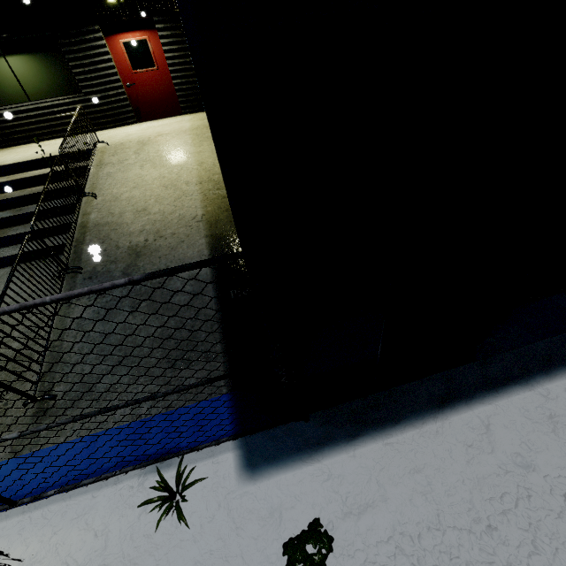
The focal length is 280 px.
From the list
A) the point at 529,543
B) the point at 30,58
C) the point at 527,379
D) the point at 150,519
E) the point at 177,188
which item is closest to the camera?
the point at 529,543

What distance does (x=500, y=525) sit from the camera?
2.09 metres

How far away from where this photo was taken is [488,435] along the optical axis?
101 inches

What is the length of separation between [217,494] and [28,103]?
11.8 metres

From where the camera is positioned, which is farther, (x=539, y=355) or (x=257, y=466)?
(x=539, y=355)

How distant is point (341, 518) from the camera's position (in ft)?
7.40

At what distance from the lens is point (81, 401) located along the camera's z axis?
3354mm

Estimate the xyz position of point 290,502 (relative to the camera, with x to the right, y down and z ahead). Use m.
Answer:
(0.06, 1.85, 2.38)

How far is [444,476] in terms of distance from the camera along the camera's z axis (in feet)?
7.82

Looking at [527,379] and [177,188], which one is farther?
[177,188]

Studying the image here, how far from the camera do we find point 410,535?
2.13 metres

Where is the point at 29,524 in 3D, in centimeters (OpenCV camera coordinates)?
(-223, 213, 249)

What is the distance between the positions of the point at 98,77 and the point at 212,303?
9.06 metres

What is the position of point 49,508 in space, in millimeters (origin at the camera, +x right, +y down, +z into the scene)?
(-2115, 2043, 2559)

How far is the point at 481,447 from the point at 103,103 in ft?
39.7

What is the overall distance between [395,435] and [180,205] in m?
5.16

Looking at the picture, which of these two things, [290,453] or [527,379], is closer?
[290,453]

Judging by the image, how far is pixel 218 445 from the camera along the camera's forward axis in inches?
109

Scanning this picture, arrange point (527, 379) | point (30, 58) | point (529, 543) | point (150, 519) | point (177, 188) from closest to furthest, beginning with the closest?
point (529, 543) < point (150, 519) < point (527, 379) < point (177, 188) < point (30, 58)

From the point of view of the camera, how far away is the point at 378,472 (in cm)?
246

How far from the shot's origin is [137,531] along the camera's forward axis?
2.36 metres

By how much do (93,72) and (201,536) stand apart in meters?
11.5

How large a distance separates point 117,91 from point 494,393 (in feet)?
38.7
